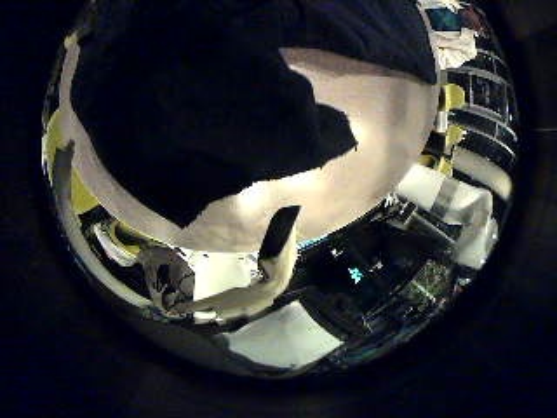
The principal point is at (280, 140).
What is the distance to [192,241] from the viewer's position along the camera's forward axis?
8.5 cm

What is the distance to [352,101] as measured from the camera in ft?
0.312

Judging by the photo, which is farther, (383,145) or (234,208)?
(383,145)

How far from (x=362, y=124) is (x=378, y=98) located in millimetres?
33

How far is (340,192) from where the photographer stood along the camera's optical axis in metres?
0.115

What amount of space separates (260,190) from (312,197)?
46 mm

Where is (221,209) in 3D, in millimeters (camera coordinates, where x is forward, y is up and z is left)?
(86, -51, 44)

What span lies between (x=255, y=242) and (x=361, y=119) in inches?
5.79

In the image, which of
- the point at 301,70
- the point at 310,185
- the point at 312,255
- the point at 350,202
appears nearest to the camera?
the point at 301,70

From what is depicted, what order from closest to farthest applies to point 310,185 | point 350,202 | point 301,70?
point 301,70
point 310,185
point 350,202

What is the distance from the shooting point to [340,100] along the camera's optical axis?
0.301 feet

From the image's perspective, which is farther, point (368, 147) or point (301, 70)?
point (368, 147)

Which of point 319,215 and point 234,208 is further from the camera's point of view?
point 319,215

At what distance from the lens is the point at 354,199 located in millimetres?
125

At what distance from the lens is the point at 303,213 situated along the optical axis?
10.8 centimetres

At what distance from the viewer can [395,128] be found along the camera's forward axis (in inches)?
4.76

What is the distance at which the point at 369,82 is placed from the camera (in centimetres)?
9.6

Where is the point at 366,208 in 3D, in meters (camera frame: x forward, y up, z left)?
(0.138, -0.086, -0.110)

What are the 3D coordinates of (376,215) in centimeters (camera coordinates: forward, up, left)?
(26.7, -19.6, -25.4)

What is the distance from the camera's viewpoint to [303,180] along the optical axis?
0.099 m

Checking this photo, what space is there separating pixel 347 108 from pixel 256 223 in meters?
0.118

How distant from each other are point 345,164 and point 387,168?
3.11 inches

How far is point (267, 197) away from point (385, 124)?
0.442 feet
